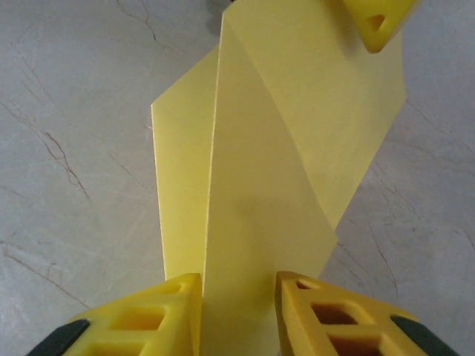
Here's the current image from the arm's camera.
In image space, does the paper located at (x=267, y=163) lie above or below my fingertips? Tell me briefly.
In the picture, the paper located at (x=267, y=163) is above the fingertips.
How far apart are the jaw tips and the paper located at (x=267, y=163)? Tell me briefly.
1.6 inches from the fingertips.
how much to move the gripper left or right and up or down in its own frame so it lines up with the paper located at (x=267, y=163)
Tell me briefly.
Move 0.4 inches right and 1.4 inches up.
